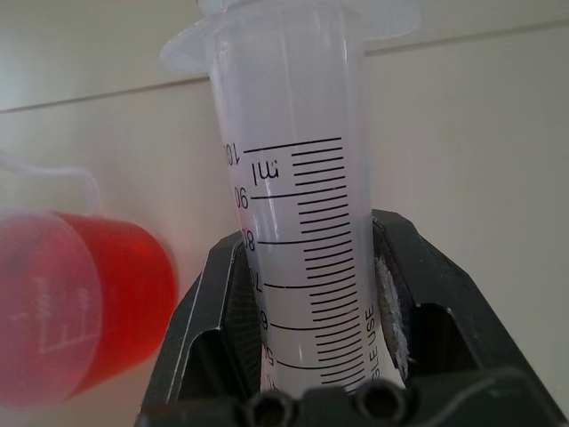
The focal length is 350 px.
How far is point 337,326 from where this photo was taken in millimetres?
80

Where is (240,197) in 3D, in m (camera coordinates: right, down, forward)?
(-0.009, -0.004, 0.081)

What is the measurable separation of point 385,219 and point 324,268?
0.02 metres

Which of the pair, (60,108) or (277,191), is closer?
(277,191)

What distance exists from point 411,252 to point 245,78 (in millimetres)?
49

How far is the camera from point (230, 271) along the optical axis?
7.5 centimetres

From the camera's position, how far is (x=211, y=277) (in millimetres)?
74

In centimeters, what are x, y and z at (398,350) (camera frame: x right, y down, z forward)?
(2.4, 2.8, 7.0)

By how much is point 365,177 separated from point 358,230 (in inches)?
0.47

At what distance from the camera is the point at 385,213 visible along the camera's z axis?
0.08 meters

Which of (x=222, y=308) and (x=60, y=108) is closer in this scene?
(x=222, y=308)

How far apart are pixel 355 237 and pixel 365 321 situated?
2.1 centimetres

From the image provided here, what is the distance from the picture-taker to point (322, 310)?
0.08 meters

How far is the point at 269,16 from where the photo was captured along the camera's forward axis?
0.07 metres

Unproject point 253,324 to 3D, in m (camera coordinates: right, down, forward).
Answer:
(-0.006, 0.025, 0.079)

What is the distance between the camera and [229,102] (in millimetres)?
78

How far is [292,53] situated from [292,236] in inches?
1.50

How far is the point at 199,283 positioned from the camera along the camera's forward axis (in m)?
0.07

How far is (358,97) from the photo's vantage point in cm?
7.7

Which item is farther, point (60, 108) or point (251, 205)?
point (60, 108)

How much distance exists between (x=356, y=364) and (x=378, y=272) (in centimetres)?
2.3
